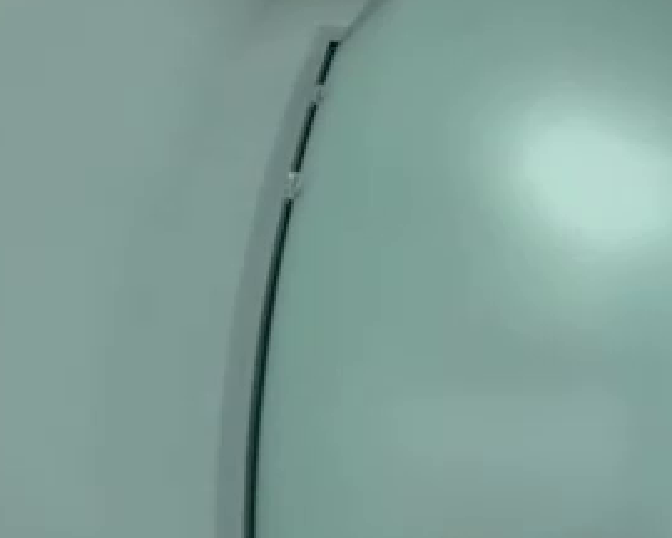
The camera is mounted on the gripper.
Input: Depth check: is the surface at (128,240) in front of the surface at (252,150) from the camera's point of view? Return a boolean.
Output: true
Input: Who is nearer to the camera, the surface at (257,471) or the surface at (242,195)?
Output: surface at (257,471)
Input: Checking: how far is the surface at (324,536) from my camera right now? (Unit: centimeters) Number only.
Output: 68.5
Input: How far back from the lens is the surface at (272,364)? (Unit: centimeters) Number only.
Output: 86.0
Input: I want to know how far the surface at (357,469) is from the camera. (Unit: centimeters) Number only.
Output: 72.9
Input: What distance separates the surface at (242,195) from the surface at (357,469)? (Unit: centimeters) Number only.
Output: 72.7
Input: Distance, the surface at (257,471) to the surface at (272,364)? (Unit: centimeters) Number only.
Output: 24.1
